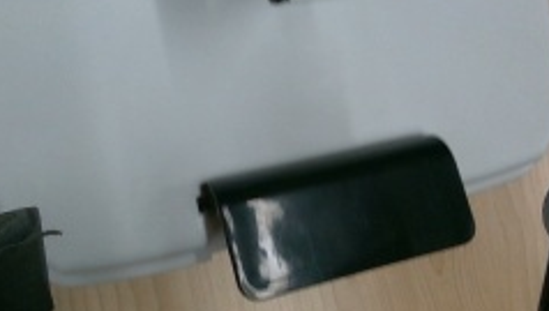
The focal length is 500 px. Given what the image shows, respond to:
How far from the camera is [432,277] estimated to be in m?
0.309

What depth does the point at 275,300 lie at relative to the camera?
28.4cm

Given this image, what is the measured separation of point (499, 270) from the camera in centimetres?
32.2

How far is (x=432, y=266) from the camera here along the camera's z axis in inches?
12.19
